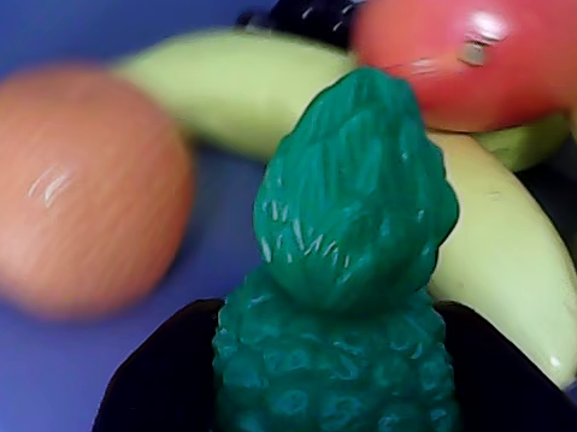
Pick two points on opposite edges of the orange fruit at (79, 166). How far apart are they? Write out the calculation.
Real size ≈ 5.0 cm
Opposite edges: (12, 301), (123, 79)
Apparent size = sqrt((123 - 12)^2 + (301 - 79)^2) = 248 px
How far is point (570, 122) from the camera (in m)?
0.198
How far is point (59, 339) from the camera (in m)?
0.158
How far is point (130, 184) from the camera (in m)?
0.149
